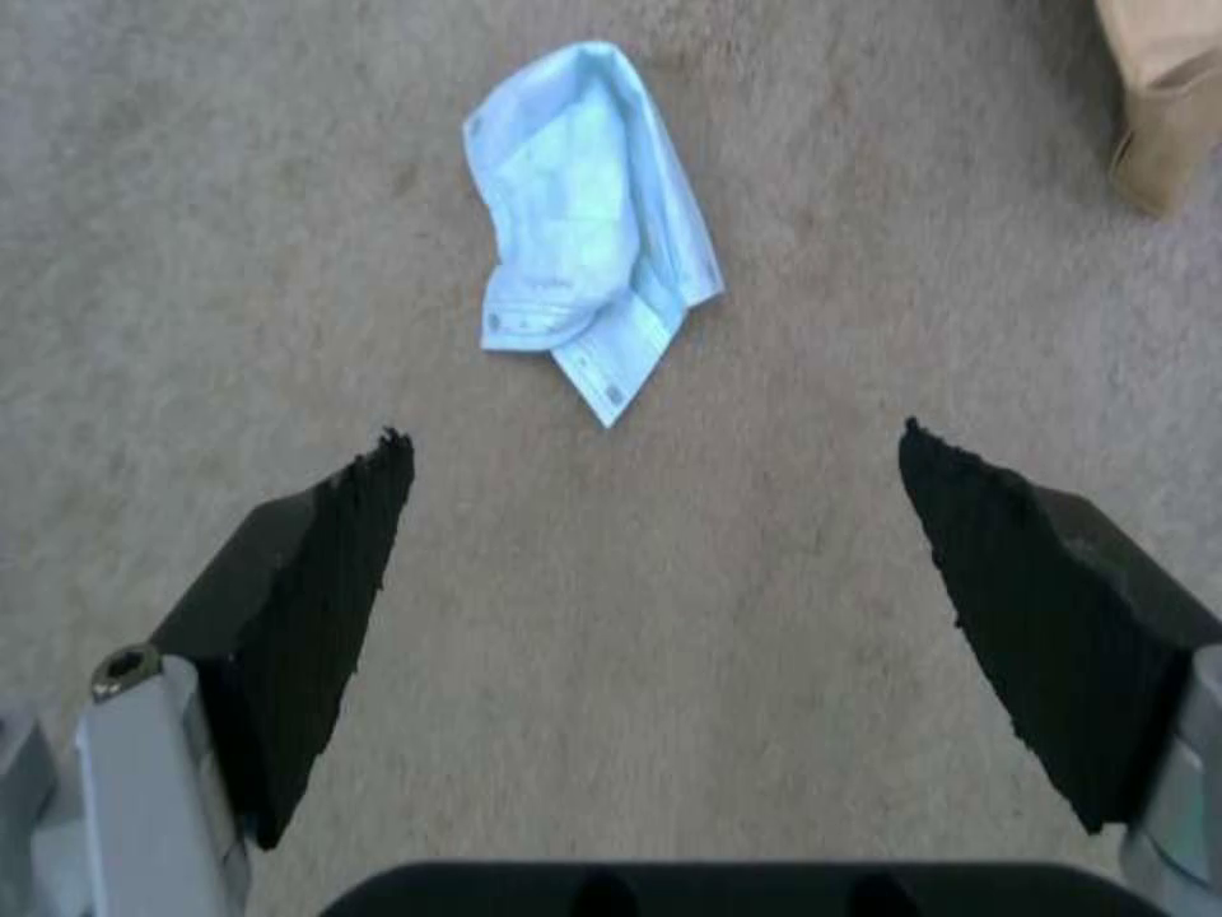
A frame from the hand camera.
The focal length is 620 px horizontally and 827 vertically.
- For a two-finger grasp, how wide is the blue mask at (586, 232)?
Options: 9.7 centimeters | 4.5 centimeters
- 9.7 centimeters
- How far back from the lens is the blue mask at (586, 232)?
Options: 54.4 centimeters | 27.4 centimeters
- 27.4 centimeters
